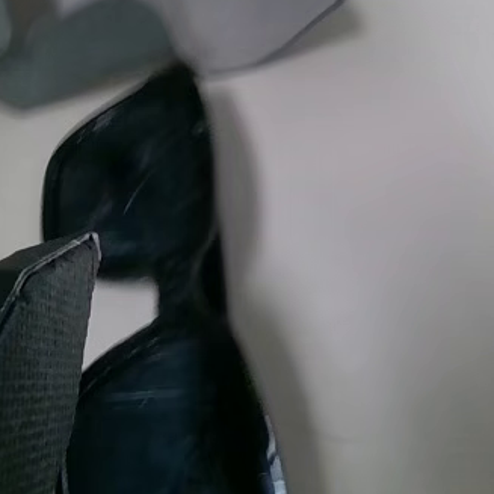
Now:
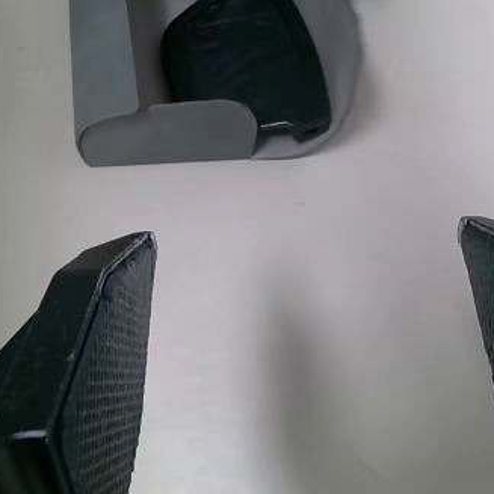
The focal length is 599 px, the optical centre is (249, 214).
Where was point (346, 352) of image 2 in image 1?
[296, 290]
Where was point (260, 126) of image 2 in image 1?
moved
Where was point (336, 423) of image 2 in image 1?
[286, 368]
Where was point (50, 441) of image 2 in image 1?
on the gripper
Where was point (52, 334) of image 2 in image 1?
on the gripper
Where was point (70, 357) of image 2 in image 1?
on the gripper
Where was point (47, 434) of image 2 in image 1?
on the gripper
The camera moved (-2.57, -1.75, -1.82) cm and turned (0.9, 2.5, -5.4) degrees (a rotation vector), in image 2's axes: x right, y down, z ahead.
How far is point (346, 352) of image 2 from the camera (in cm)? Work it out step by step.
Same point in image 1: (296, 290)
Lens distortion: small
Without the rotation = (296, 290) rotated by (-0.9, -2.5, 5.4) degrees = (262, 302)
Shift in x = 262 − 346 = -84 px
Pixels from centre = 262 − 249 = 13 px
Depth = (focal length × move right − pixels from centre × move ahead) / shift = (599 × (-2.57) − 13 × (-1.82)) / (-84) = (-1539.43 − (-23.66)) / (-84) = -1515.77 / (-84) = 18.0 cm
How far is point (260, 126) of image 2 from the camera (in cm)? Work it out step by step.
Same point in image 1: it moved, so can't triangulate
Depth ≈ 19.5 cm
